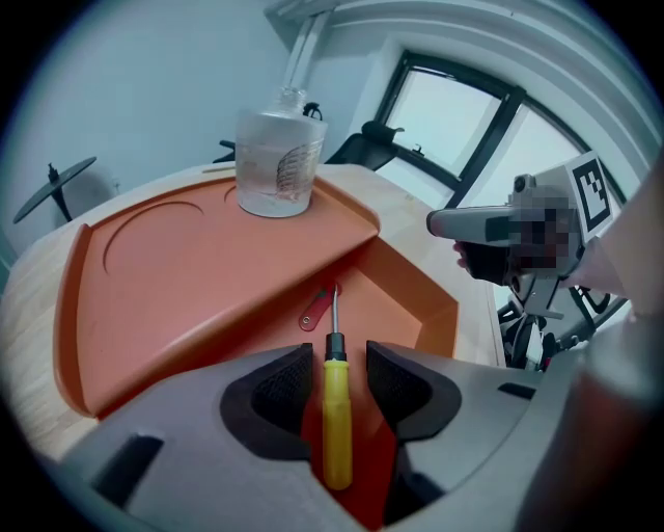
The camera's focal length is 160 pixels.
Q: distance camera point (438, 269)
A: It's 0.288 metres away.
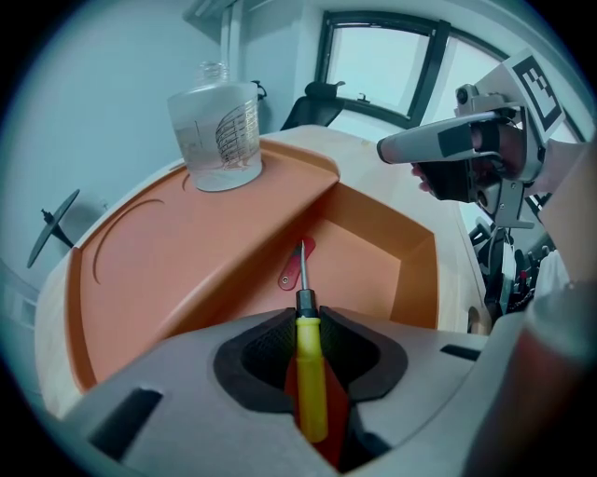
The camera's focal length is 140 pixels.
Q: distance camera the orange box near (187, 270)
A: It's 0.060 metres away.
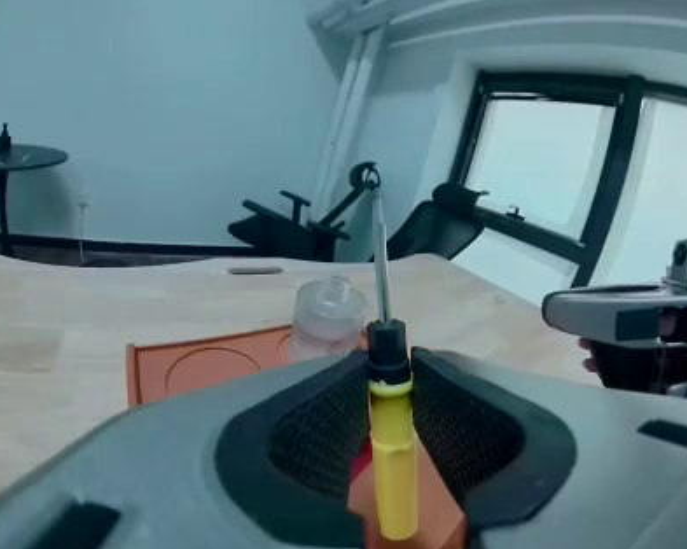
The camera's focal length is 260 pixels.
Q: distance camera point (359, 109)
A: It's 1.564 metres away.
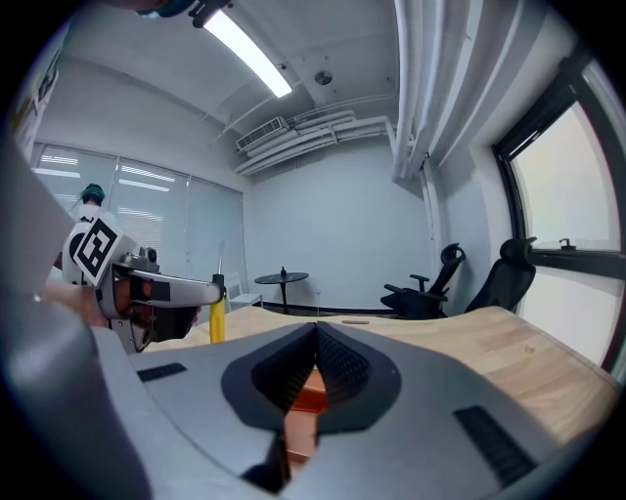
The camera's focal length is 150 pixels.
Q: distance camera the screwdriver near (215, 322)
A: It's 0.136 metres away.
